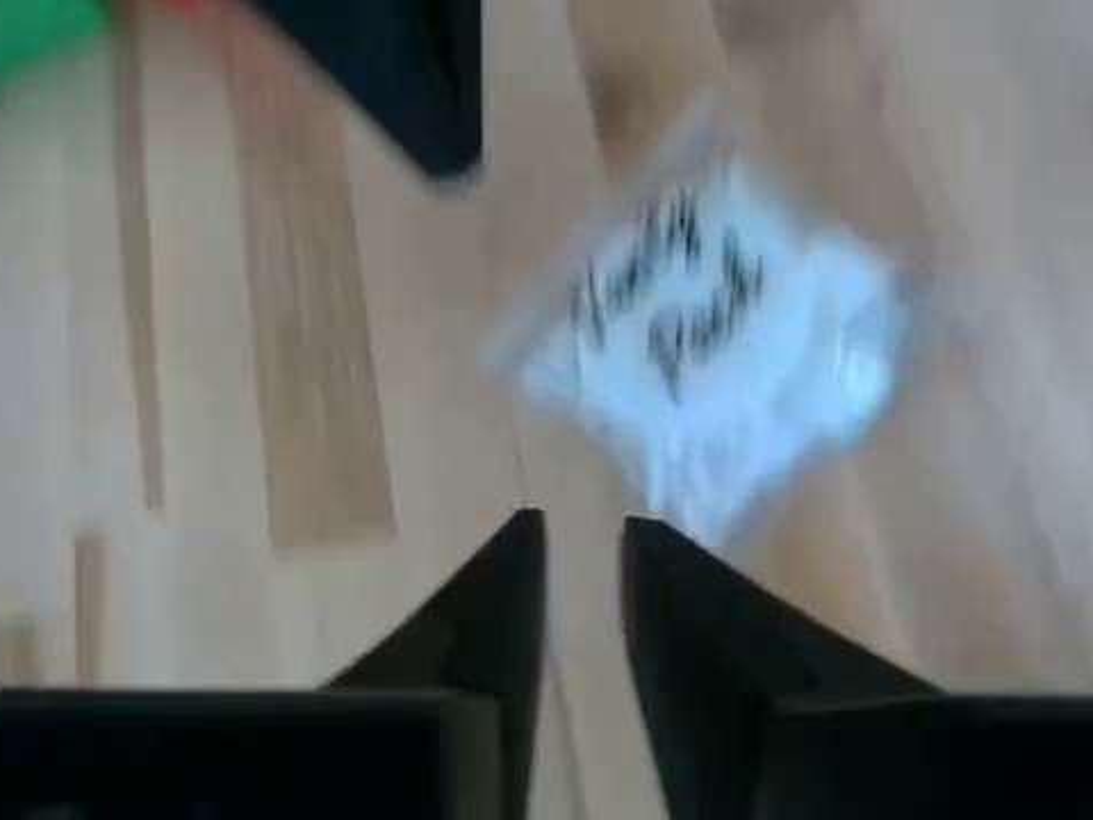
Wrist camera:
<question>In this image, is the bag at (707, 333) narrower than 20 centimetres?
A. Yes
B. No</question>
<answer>A</answer>
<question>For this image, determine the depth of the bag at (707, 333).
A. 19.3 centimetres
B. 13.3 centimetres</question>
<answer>A</answer>
